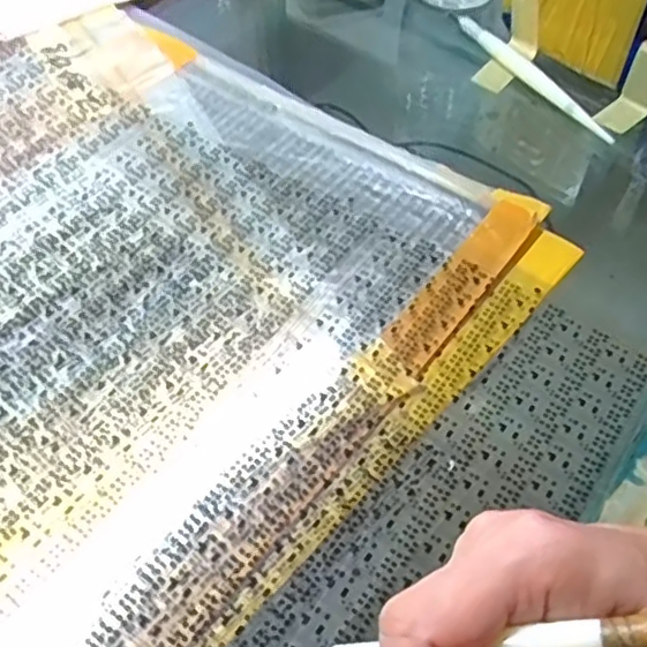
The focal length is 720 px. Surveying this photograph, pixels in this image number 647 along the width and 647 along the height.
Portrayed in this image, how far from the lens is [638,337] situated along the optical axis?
56.4 centimetres

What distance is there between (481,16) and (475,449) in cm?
34.3

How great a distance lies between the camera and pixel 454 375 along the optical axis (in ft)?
0.956

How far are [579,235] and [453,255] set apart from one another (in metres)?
0.278

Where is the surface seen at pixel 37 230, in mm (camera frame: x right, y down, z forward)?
(-131, -42, 342)

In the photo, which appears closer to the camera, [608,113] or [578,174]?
[608,113]

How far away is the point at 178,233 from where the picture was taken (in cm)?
34.0

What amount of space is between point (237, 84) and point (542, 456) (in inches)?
10.67

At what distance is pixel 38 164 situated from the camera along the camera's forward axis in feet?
1.216

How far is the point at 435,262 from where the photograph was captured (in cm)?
33.0

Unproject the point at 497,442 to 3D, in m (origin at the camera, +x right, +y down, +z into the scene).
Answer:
(0.068, 0.047, 0.274)

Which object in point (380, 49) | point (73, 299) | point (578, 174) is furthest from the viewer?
point (380, 49)

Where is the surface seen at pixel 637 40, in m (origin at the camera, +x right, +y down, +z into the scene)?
(0.175, -0.156, 0.406)

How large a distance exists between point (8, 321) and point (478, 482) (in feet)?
0.669

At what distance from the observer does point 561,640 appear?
16.7 cm

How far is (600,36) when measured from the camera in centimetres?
41.6

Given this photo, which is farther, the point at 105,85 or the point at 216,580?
the point at 105,85

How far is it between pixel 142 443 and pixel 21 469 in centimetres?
4.4

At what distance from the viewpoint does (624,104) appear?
1.382 ft

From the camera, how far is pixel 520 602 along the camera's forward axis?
17.0 centimetres

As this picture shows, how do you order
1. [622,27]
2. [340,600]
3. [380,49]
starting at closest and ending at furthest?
[340,600], [622,27], [380,49]

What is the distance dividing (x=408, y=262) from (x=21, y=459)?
18.1 cm

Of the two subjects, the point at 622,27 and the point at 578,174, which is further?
the point at 578,174
